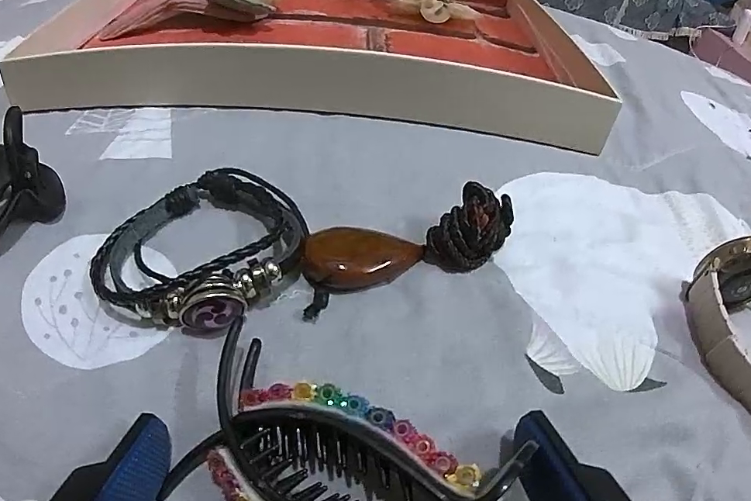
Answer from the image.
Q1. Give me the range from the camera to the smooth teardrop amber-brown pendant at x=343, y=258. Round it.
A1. 0.15 m

